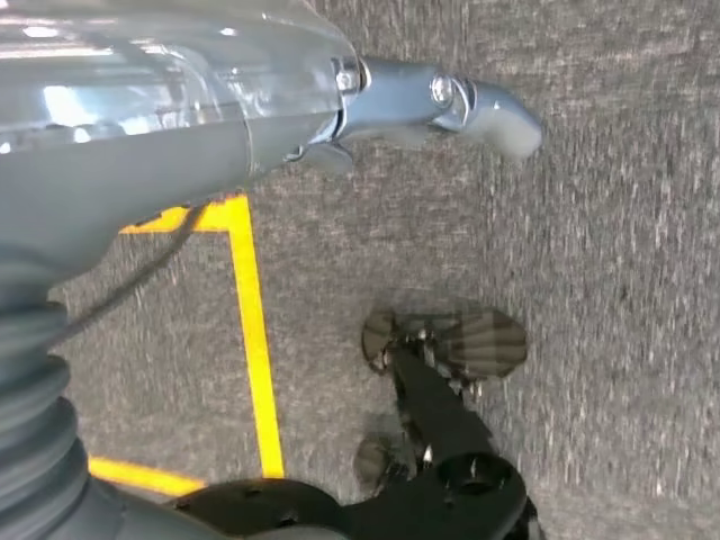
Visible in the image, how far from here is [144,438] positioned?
915 mm

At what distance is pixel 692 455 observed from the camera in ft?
2.03

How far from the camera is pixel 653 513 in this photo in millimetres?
655

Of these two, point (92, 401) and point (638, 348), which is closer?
point (638, 348)

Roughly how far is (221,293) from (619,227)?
583 mm

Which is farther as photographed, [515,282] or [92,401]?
[92,401]

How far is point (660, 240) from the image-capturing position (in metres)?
0.57

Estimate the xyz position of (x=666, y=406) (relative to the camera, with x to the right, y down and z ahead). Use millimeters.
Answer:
(403, 180, 615)

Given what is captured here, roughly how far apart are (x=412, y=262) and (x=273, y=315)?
23.9 cm

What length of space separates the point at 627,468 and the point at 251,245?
0.63 meters

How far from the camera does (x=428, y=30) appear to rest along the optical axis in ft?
1.94

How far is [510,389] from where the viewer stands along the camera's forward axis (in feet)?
2.21

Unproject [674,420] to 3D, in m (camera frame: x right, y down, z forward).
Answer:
(0.415, 0.199, 0.616)

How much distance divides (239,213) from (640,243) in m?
0.56

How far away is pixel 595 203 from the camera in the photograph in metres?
0.58

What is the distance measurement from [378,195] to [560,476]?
48.1cm

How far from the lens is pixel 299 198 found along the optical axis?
27.56 inches

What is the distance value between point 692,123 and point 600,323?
259 millimetres

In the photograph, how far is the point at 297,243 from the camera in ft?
2.37

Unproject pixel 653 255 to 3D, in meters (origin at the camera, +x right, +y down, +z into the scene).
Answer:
(0.359, -0.017, 0.575)

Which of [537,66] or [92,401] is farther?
[92,401]
